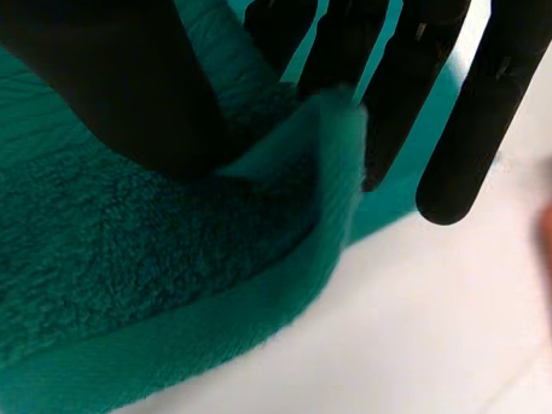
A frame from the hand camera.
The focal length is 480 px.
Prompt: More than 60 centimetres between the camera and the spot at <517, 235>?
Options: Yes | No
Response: No

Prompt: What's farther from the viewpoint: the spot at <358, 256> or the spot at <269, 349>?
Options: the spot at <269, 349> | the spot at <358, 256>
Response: the spot at <358, 256>

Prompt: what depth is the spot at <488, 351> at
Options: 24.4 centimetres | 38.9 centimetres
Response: 24.4 centimetres

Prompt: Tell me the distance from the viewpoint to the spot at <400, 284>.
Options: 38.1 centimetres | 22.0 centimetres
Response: 22.0 centimetres

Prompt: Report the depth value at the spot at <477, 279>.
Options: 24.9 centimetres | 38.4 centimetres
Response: 24.9 centimetres

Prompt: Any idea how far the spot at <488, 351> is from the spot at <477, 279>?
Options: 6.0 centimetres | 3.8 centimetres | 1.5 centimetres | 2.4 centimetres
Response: 3.8 centimetres

